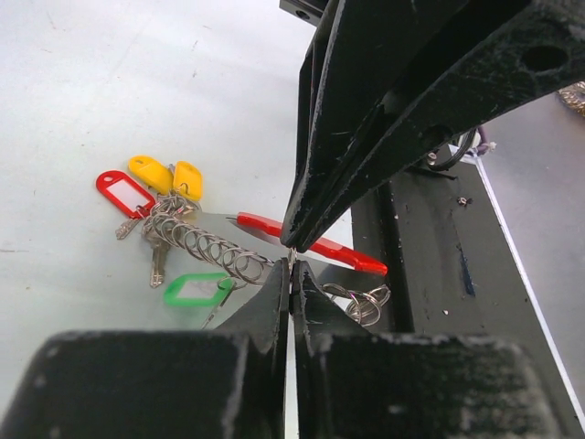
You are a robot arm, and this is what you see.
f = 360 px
Query: what is distance between the green tag at (189,290) and the yellow tag at (155,174)
I need it in centimetres. Round it. Reply in plain English.
Result: About 10 cm.
Query: width of the yellow tag at (155,174) (centimetres)? Round it. Reply in plain English.
Result: I'd put it at 2 cm.
Query: Need to know the nearer one: the yellow tag at (155,174) or the green tag at (189,290). Reply in plain English.
Result: The green tag is the nearer one.
